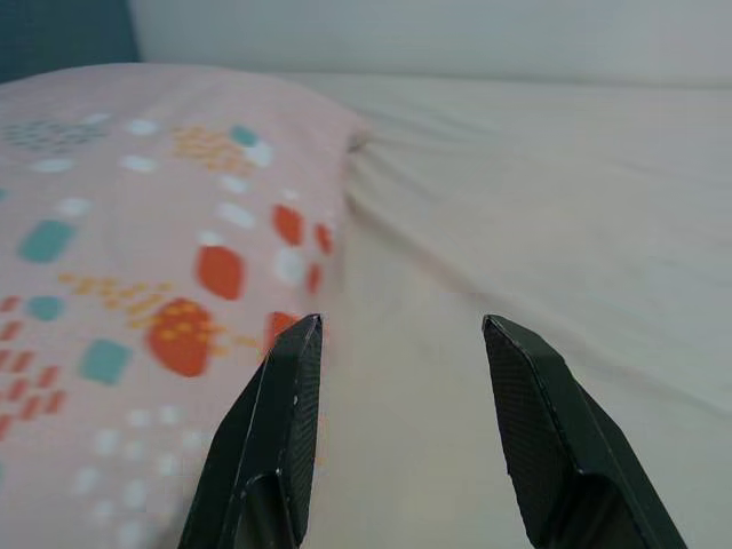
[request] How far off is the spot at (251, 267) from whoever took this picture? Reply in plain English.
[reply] From the look of it, the spot at (251, 267) is 0.27 metres from the camera.
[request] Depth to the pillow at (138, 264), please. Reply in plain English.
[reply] The pillow at (138, 264) sits 0.23 metres from the camera.
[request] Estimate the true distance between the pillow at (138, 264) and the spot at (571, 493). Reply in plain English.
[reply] The actual distance between the pillow at (138, 264) and the spot at (571, 493) is close to 0.22 metres.
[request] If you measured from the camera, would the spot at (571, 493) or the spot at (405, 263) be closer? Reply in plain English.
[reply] Between the spot at (571, 493) and the spot at (405, 263), the lens is nearest to the spot at (571, 493).
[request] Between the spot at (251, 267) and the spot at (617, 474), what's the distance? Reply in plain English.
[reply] The spot at (251, 267) and the spot at (617, 474) are 0.23 metres apart.
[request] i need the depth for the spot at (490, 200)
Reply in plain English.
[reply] Seen from the camera, the spot at (490, 200) lies at a depth of 0.52 metres.
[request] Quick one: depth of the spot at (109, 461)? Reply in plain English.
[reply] The spot at (109, 461) appears at a camera distance of 0.17 metres.
